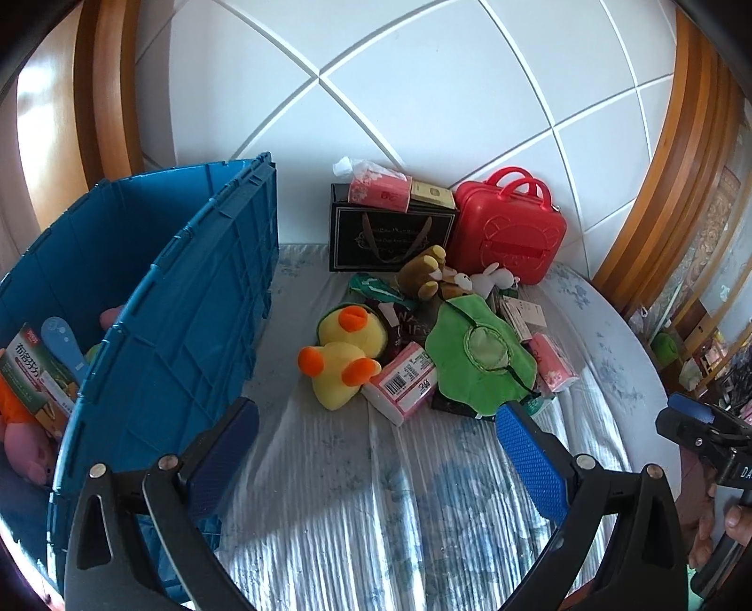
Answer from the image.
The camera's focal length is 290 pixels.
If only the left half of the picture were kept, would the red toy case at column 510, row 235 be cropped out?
yes
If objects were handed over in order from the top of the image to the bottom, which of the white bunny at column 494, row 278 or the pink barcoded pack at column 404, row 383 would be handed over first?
the white bunny
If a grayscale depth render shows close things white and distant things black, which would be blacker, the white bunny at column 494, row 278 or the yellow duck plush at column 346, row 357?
the white bunny
